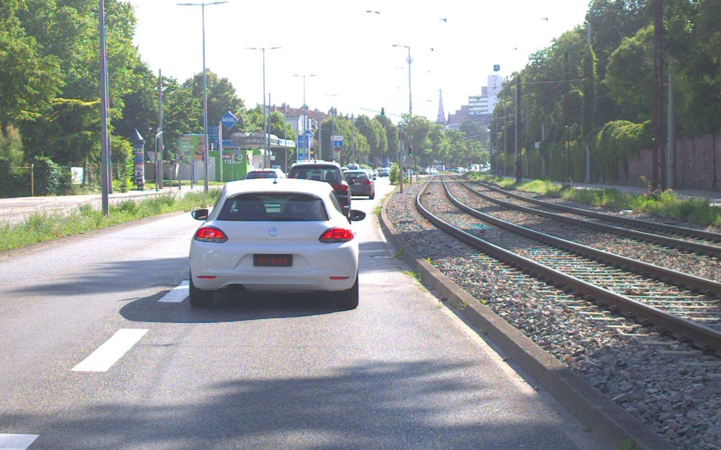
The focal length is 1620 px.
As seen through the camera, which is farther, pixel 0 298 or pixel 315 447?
pixel 0 298

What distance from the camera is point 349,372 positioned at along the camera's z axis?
37.6 ft

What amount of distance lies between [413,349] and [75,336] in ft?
9.44

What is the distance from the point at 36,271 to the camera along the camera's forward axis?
21.4m

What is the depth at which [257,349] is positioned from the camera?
1268cm

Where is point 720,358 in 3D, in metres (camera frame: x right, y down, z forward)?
(2.42, 0.90, 10.96)

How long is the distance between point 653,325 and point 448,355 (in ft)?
5.93

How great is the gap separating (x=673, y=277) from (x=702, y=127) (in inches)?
2113

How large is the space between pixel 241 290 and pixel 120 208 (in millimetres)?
26653

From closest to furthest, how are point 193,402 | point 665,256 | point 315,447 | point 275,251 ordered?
point 315,447
point 193,402
point 275,251
point 665,256

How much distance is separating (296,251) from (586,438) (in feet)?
24.8

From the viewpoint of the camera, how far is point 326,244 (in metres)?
16.0

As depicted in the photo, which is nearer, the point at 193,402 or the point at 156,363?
the point at 193,402

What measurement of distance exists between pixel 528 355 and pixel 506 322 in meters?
1.54

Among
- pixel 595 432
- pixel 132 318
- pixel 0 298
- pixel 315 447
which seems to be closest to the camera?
pixel 315 447

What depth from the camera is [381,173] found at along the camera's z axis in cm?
7713

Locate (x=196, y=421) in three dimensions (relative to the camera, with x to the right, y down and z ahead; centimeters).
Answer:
(-94, 112, 925)

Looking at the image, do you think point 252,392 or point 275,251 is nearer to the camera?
point 252,392

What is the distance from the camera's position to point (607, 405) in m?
9.07

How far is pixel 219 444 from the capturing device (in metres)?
8.46

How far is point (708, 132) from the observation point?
2785 inches

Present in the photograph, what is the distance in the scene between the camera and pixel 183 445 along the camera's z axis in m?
8.48

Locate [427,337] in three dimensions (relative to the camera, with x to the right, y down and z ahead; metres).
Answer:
(0.57, 0.96, 13.88)
